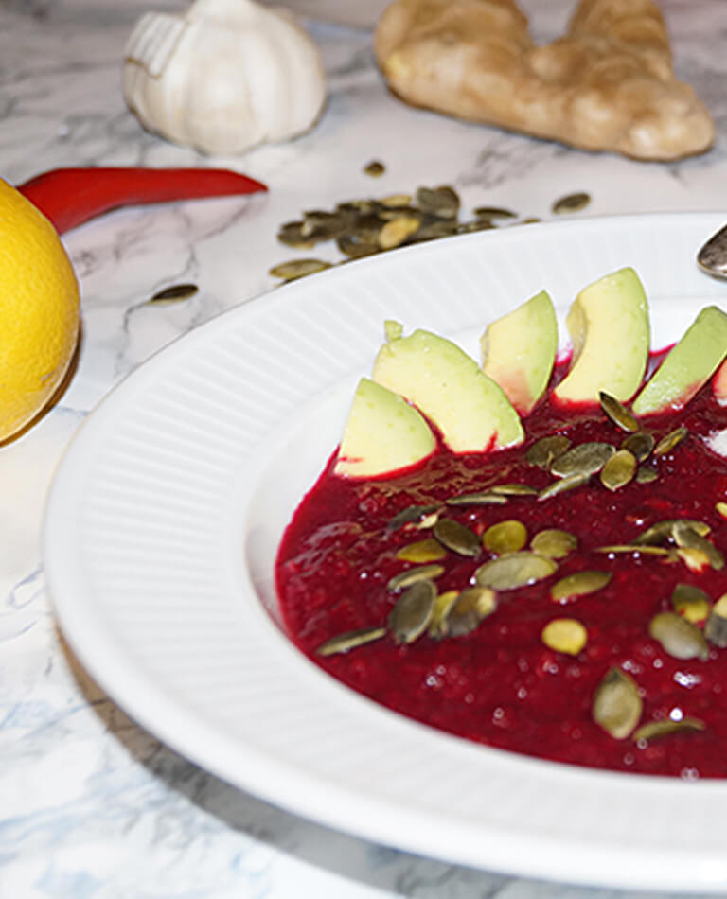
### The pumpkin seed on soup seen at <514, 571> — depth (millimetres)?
approximately 305 millimetres

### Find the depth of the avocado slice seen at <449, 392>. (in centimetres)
approximately 34.9 centimetres

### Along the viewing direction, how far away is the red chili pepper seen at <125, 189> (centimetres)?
approximately 46.8 centimetres

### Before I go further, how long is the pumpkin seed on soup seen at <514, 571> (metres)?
approximately 0.014 metres

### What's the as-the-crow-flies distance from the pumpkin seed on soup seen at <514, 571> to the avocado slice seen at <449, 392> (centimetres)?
approximately 5.5 centimetres

